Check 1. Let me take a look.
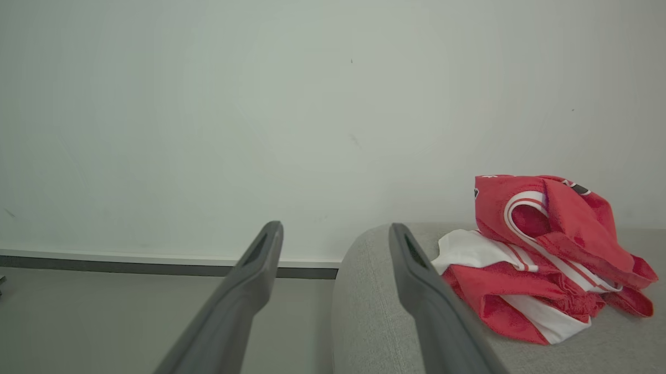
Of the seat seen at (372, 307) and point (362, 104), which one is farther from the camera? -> point (362, 104)
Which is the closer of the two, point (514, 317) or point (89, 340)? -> point (514, 317)
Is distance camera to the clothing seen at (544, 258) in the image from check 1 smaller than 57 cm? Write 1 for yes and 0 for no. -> 1
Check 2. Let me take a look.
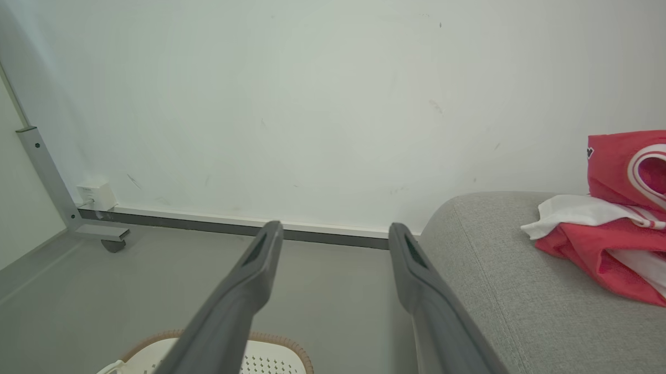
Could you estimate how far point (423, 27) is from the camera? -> 58.4 cm
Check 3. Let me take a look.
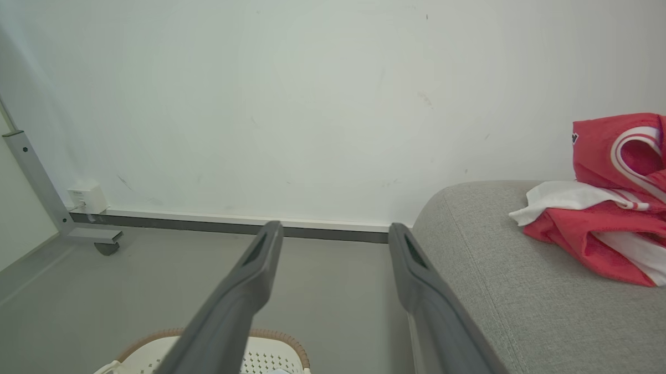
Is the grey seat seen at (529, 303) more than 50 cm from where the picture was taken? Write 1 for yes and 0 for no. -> 0
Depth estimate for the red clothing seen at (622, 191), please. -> 24.8 cm
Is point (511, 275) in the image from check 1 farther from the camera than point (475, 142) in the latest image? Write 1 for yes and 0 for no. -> 0
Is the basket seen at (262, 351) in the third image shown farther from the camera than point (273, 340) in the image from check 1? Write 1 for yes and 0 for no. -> 0
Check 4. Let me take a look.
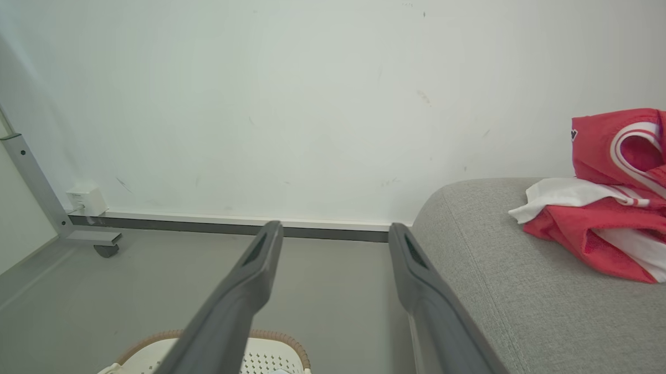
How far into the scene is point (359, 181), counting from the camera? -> 76.4 cm
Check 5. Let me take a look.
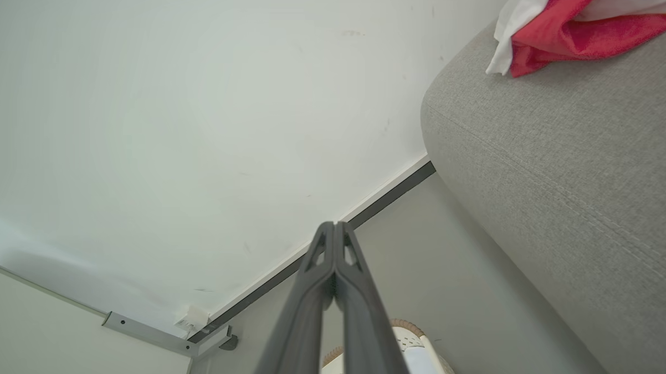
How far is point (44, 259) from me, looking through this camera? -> 82.2 cm
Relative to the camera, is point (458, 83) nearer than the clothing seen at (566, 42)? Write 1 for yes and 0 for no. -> 0
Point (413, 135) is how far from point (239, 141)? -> 45.3 cm
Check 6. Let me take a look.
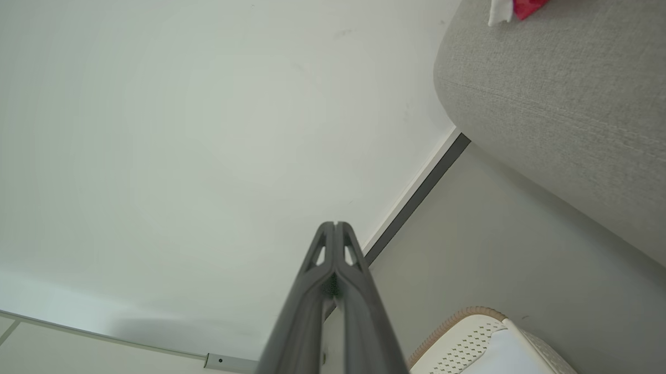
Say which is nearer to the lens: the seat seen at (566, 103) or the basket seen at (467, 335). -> the seat
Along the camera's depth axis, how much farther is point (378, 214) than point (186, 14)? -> 27.2 cm
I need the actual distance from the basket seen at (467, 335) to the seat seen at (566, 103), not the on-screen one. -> 37.5 cm
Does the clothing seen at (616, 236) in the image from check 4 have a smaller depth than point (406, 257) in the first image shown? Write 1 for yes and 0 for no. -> 0
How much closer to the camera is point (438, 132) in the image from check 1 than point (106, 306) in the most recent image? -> 23.5 cm
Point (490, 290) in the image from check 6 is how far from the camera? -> 51.9 cm
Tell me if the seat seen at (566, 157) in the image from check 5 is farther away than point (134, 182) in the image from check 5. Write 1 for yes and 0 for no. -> 0
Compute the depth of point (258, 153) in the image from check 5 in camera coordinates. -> 72.5 cm
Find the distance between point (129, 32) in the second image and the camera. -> 68.9 cm
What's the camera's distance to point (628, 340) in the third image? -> 18.8 cm
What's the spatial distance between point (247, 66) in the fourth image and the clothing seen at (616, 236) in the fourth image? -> 72.0 cm
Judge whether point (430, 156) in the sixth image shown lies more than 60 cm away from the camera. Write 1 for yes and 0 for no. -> 1
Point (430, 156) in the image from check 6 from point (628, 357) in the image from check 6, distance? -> 55.9 cm
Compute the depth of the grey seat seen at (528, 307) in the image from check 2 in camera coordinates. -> 25.2 cm
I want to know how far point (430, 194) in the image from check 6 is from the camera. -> 80.6 cm
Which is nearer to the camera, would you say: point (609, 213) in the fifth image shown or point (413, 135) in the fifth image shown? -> point (609, 213) in the fifth image shown
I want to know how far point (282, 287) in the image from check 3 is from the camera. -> 69.6 cm
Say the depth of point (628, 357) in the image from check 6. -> 30.5 cm
